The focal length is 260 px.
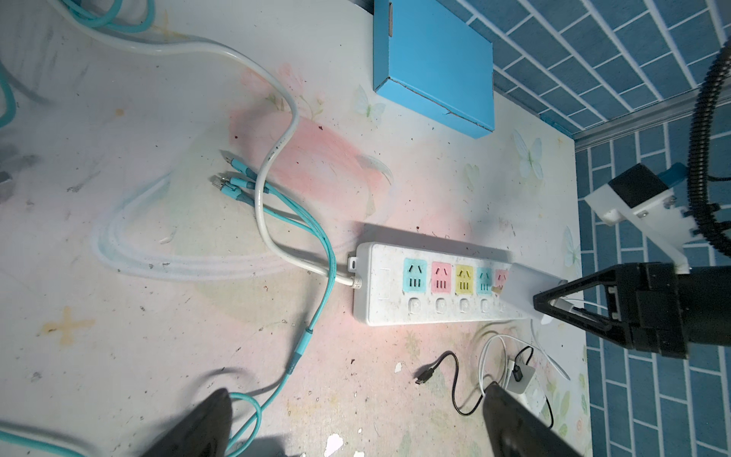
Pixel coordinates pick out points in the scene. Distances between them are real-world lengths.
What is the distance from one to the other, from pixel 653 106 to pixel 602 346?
0.49m

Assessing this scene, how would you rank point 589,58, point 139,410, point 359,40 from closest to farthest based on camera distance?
point 139,410, point 359,40, point 589,58

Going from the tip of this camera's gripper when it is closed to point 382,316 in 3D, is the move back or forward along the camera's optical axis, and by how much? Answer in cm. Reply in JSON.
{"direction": "forward", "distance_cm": 15.6}

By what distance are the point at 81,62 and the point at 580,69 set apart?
2.094 ft

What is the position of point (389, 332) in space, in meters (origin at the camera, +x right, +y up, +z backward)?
(0.037, -0.093, -0.292)

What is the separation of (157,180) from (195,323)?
0.10 meters

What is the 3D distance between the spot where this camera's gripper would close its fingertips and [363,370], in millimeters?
191

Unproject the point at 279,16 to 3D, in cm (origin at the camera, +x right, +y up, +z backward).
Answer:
(-7.5, 20.6, -24.7)

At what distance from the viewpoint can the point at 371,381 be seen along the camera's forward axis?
276 millimetres

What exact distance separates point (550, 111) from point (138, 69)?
0.68m

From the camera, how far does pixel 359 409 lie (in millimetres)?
267

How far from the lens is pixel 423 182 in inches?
13.14

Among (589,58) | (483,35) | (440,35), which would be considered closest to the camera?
(440,35)

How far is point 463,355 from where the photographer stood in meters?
0.35

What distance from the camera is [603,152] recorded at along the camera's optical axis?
1.946 ft

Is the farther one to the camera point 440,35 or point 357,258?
point 440,35

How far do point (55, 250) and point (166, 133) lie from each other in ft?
0.33

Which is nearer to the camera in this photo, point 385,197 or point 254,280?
point 254,280

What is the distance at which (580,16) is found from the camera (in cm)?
34.1

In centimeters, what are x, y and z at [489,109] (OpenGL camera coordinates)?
(19.1, 18.1, -36.8)

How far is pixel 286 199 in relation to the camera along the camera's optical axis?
0.22m

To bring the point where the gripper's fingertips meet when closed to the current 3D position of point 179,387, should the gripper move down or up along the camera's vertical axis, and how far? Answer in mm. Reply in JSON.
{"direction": "down", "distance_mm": 49}

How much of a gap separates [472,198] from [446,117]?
118mm

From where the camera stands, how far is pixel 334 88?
27.4cm

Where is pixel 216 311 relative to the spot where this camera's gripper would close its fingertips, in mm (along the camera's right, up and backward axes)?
(-113, 0, -111)

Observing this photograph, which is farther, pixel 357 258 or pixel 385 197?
pixel 385 197

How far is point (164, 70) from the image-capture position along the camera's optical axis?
19.8 cm
